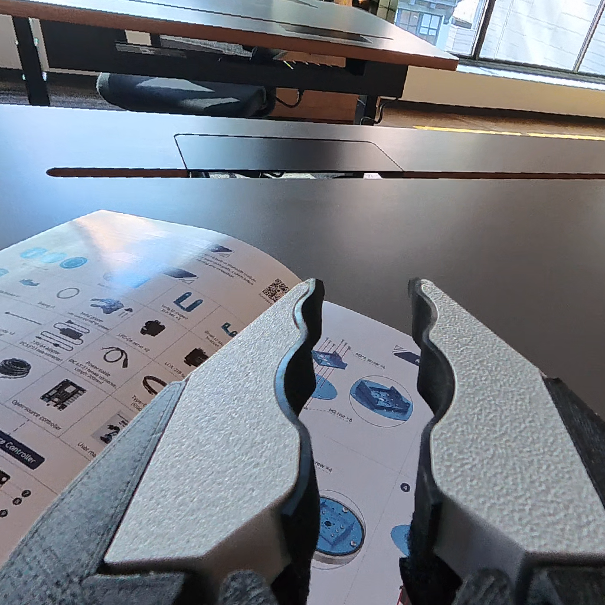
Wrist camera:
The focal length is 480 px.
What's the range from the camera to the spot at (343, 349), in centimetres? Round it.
32 centimetres.
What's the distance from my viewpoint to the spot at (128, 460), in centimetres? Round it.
8 centimetres.
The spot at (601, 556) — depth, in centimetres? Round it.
6 centimetres.
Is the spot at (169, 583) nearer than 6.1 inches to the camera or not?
Yes.
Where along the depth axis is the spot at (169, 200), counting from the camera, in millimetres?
451 millimetres.
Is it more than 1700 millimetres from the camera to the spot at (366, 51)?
No.
